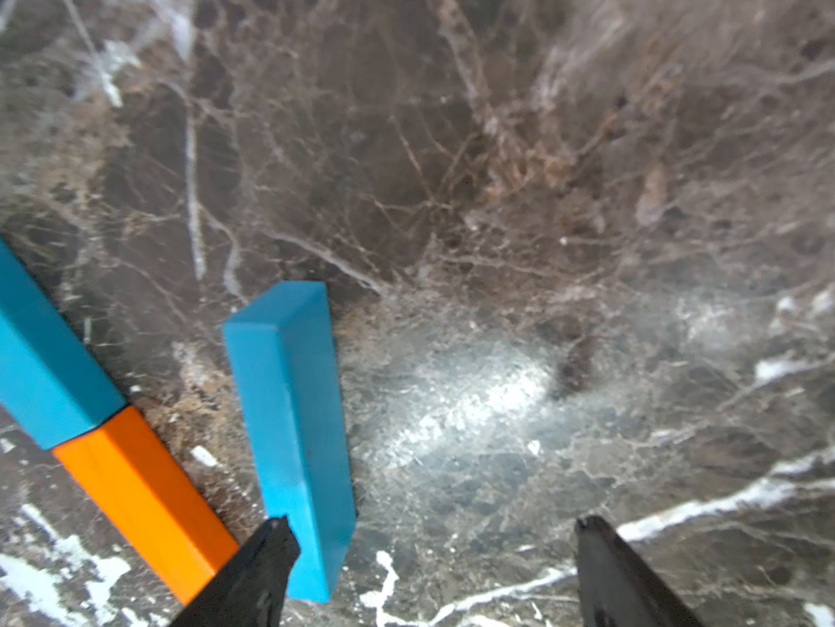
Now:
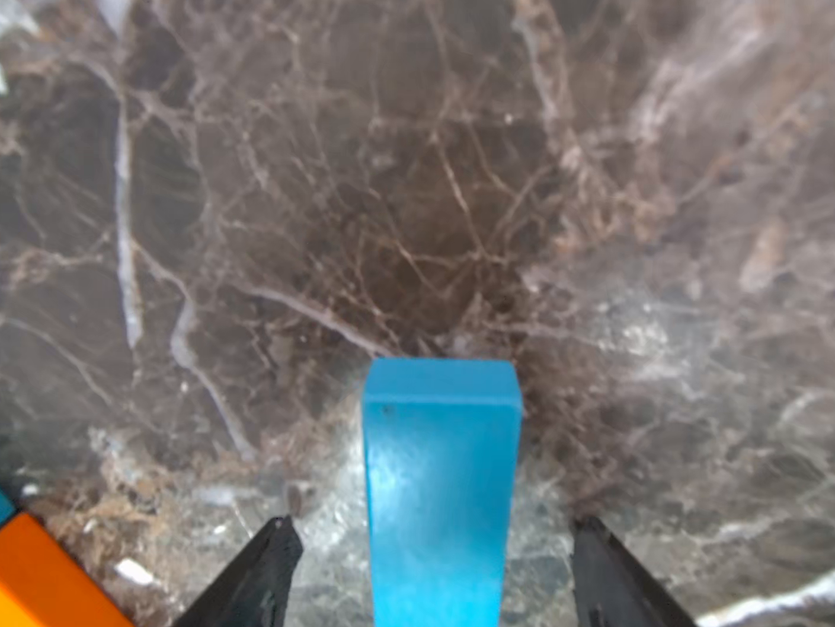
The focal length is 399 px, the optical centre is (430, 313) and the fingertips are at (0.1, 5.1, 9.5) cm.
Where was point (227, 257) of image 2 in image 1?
[259, 212]
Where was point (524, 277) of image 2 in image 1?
[465, 219]
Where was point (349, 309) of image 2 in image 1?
[343, 248]
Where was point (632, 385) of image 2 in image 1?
[559, 305]
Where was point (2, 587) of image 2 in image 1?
[120, 452]
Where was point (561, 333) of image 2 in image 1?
[498, 263]
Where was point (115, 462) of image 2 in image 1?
[189, 368]
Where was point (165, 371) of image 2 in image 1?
[221, 298]
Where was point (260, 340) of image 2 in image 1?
[283, 273]
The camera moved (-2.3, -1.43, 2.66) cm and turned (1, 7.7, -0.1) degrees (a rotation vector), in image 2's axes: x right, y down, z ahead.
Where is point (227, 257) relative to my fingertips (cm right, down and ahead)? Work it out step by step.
Match in image 1: (259, 212)
Lens distortion: small, but non-square pixels can throw off triangulation
Estimated depth ≈ 7.8 cm
Right of the camera = (x - centre x) × depth / focal length = (227 - 430) × 7.8 / 399 = -4.0 cm
Down from the camera = (y - centre y) × depth / focal length = (257 - 313) × 7.8 / 399 = -1.1 cm
From the fingertips = (right, down, depth) - fingertips = (-4.0, -1.1, 7.8) - (0.1, 5.1, 9.5) = (-4.1, -6.2, -1.7) cm
Between the fingers? no
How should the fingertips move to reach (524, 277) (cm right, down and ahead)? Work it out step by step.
Match in image 1: (465, 219)
Lens distortion: small
Without the rotation = (465, 219) rotated by (-1, -7.7, 0.1) degrees = (411, 227)
Shift in x = 411 - 524 = -113 px
Pixels from centre = 411 - 430 = -19 px
Depth = (focal length × move right - pixels from centre × move ahead) / shift = (399 × (-2.3) - (-19) × 2.66) / (-113) = (-917.7 - (-50.54)) / (-113) = -867.16 / (-113) = 7.7 cm
Right of the camera = (x - centre x) × depth / focal length = (524 - 430) × 7.7 / 399 = 1.8 cm
Down from the camera = (y - centre y) × depth / focal length = (277 - 313) × 7.7 / 399 = -0.7 cm
From the fingertips = (right, down, depth) - fingertips = (1.8, -0.7, 7.7) - (0.1, 5.1, 9.5) = (1.7, -5.8, -1.8) cm
Between the fingers? no
